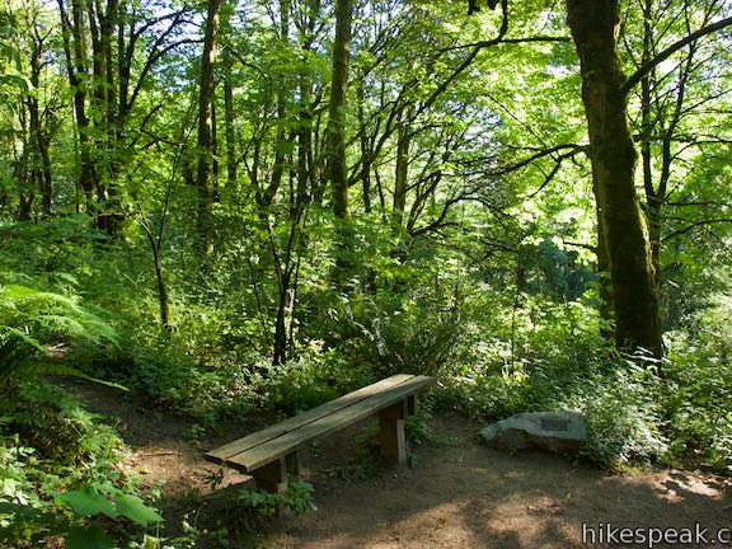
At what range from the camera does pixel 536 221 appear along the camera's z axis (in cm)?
1338

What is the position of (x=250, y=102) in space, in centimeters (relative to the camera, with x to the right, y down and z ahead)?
(-137, -205, 633)

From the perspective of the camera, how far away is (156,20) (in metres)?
10.5

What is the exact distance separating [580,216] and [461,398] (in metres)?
8.62

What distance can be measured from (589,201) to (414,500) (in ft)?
35.5

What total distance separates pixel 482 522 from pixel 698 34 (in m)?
6.21

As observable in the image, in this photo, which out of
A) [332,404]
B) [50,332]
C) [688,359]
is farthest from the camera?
[688,359]

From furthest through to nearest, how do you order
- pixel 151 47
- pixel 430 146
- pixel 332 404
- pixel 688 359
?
pixel 430 146 → pixel 151 47 → pixel 688 359 → pixel 332 404

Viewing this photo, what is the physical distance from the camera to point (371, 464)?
4.67 meters

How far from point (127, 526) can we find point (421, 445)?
2950 millimetres

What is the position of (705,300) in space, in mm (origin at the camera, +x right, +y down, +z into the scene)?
(12517, 963, 19779)

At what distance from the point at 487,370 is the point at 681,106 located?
9157mm

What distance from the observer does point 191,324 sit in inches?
235

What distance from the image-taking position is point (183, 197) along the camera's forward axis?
621 centimetres

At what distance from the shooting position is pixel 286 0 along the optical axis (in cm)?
1120

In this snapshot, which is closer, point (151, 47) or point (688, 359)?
point (688, 359)

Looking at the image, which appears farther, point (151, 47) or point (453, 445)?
point (151, 47)

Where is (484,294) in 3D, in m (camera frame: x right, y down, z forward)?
(1.82, 0.30, 8.18)

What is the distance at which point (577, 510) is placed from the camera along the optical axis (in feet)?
13.8

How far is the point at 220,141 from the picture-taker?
11104mm

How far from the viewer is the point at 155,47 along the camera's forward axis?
10.7 meters

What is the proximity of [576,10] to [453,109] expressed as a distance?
7832mm
